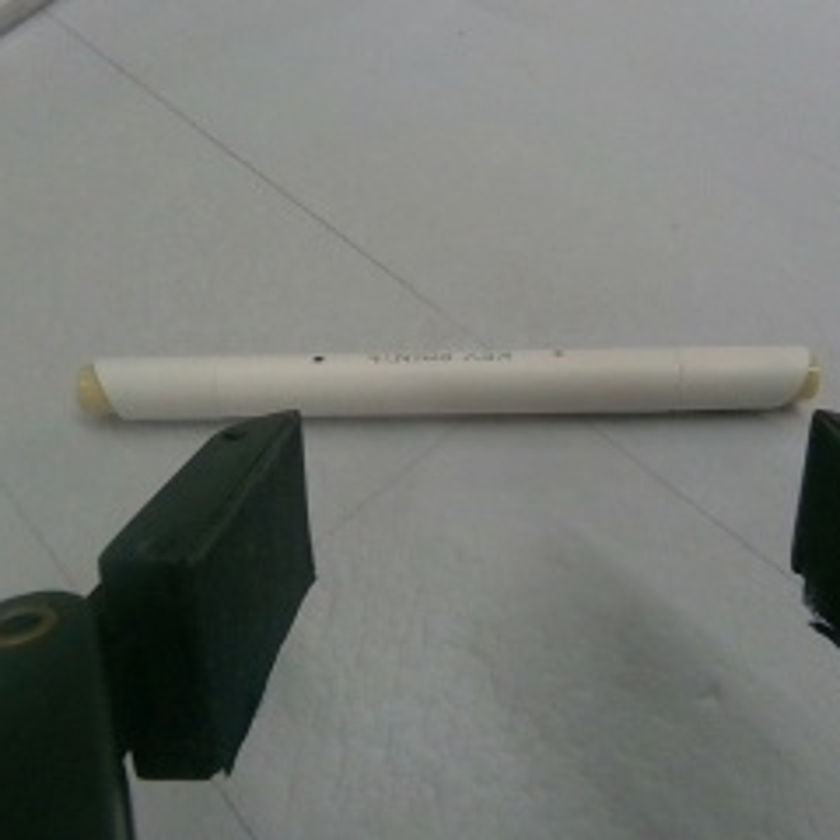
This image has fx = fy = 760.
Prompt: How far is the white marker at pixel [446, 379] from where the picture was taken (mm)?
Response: 151 mm.

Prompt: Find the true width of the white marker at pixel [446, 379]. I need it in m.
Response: 0.012 m.

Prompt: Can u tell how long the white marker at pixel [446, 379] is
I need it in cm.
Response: 14.9 cm.

